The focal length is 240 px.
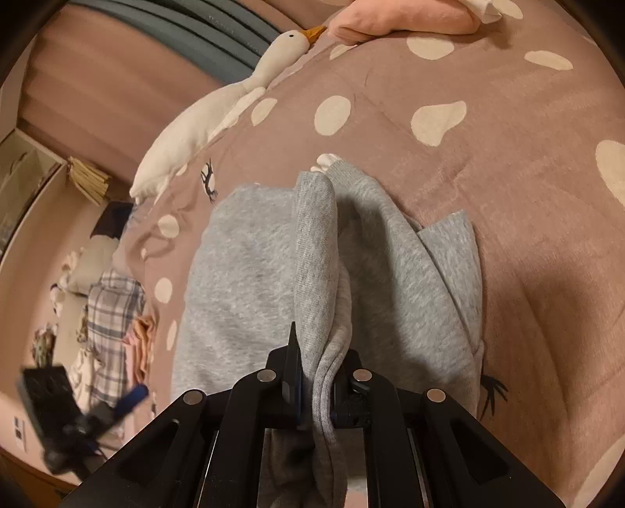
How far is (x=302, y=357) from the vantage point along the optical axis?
8.8 centimetres

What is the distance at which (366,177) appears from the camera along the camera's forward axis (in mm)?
165

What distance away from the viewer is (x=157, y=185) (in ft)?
1.99

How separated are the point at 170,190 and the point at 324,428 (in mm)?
677

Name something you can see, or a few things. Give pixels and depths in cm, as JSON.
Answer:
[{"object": "bedspread", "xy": [488, 175], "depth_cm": 12.5}, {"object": "grey garment", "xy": [250, 274], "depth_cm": 15.5}]

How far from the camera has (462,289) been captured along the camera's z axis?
106mm

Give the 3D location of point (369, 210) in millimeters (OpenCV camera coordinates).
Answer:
(37, -37, 148)

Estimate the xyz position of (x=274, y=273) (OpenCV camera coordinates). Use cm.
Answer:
(-2.2, 0.3, 14.4)

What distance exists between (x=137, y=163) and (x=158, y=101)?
49.0 cm

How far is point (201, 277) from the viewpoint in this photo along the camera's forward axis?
0.598 feet

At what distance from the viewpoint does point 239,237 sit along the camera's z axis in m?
0.17

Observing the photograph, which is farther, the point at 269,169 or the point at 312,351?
the point at 269,169

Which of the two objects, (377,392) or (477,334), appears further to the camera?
(477,334)

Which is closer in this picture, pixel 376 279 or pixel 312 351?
pixel 312 351

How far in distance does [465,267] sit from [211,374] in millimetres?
162

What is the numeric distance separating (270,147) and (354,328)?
353 millimetres

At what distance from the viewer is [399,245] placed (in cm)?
12.9

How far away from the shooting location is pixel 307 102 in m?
0.32
